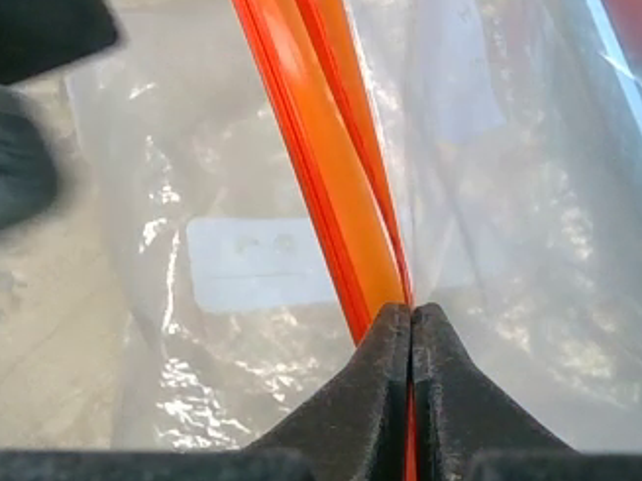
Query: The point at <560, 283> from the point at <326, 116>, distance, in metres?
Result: 0.213
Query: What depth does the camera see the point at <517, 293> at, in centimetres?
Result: 32.3
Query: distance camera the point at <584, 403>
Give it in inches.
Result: 12.1
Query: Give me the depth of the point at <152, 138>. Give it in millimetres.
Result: 422
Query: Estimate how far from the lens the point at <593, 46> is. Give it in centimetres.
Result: 29.6
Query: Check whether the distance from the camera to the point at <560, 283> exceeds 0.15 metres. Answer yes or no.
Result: yes
